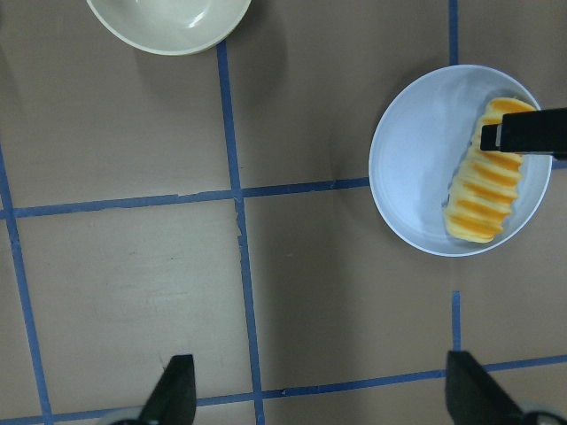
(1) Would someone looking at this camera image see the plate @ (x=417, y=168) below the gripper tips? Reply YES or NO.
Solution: NO
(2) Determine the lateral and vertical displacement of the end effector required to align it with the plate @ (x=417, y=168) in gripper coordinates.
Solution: right by 130 millimetres / up by 74 millimetres
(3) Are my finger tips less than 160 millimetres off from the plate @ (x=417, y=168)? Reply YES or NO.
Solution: NO
